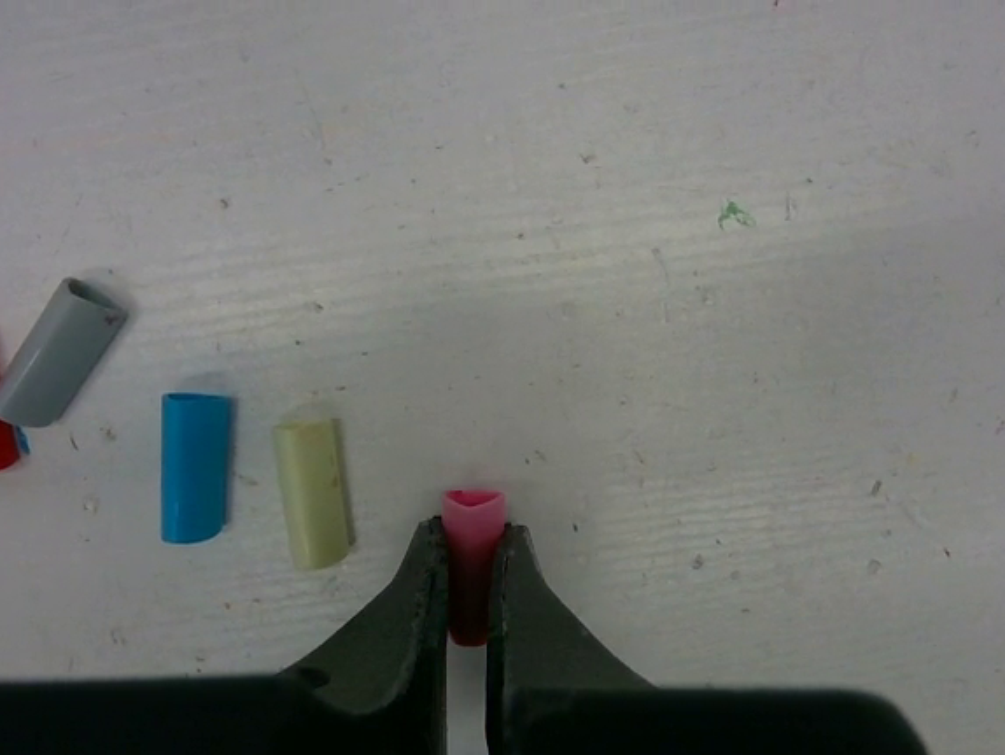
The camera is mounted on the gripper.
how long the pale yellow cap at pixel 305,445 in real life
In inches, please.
1.2
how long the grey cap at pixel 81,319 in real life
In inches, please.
1.2
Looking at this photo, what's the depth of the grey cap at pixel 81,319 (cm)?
13.3
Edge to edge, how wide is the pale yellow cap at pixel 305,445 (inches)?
0.5
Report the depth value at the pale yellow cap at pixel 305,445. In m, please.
0.141
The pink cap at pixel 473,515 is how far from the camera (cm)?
13.4
